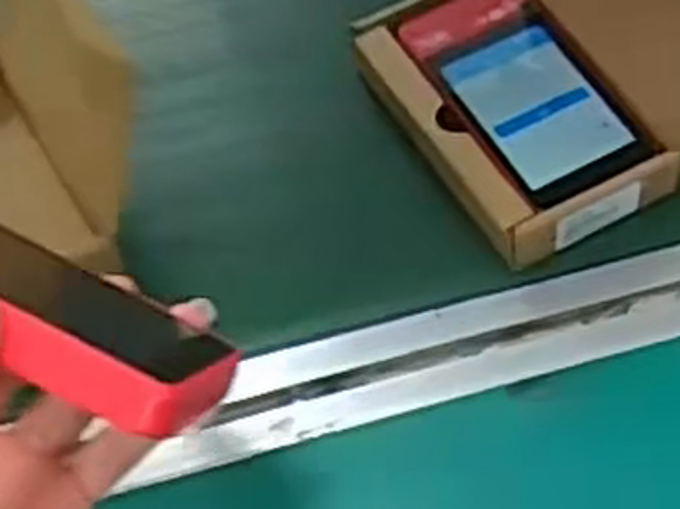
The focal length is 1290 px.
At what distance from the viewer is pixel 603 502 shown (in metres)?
0.487

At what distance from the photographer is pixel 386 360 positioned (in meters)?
0.503

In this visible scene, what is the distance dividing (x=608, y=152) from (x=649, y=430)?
11.4 cm

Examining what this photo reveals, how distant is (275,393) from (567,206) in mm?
134

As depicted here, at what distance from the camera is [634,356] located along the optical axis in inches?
19.32

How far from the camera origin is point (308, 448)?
0.465 m

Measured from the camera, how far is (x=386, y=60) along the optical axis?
1.809 ft

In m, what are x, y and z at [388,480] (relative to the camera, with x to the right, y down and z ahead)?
(0.018, 0.083, 0.472)

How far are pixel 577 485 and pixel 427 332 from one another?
0.083 m

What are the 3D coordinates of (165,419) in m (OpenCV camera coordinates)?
(-0.044, 0.043, 0.341)

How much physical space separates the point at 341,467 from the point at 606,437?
10.5cm

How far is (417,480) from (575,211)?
120mm

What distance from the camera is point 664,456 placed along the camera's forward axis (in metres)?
0.489

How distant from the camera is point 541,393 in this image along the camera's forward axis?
0.488 meters

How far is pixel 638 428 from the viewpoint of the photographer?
49.0 cm

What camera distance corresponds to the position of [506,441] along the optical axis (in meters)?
0.483

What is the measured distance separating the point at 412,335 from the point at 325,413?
1.93 inches

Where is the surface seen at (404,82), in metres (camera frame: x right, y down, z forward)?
(0.028, -0.072, 0.541)

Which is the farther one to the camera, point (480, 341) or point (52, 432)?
point (480, 341)
